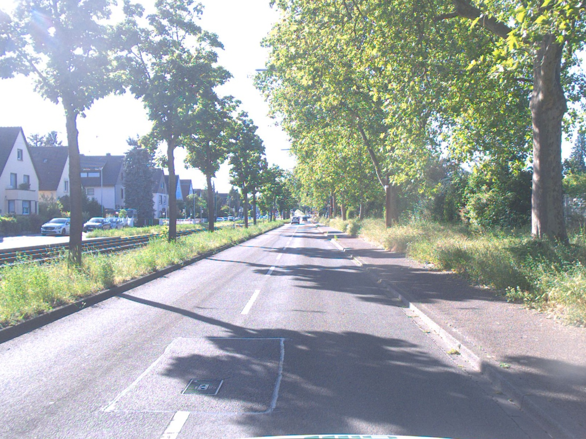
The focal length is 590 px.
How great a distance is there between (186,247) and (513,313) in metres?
14.9

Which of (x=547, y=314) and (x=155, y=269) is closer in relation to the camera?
(x=547, y=314)

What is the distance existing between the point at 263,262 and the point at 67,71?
8587mm

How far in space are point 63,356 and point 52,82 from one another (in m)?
7.65

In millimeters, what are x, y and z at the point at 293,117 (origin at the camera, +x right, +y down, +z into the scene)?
(61, -5508, 33576)

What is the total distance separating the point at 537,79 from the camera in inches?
457

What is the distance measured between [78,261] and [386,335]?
8233mm

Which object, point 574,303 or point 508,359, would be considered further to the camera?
point 574,303

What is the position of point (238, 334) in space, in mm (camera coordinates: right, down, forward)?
(-696, 1417, 7673)

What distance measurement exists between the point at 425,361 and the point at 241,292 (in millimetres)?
5912

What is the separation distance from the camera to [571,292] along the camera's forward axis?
7.60m

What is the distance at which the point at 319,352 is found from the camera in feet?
22.1

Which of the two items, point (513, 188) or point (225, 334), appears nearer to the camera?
point (225, 334)

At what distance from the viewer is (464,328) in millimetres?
7547

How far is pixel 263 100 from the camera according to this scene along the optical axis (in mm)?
37286

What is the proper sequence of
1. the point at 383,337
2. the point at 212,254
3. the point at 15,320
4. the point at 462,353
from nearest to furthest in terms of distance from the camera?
the point at 462,353 < the point at 383,337 < the point at 15,320 < the point at 212,254

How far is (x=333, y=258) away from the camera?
20.6 metres

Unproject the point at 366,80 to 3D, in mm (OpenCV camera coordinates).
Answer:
(2317, -4184, 18580)

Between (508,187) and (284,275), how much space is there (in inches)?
787

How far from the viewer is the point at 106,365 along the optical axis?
6.18m

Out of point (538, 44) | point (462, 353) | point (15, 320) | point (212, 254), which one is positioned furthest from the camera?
point (212, 254)

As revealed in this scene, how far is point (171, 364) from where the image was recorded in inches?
244

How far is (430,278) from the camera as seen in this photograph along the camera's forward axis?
12980mm
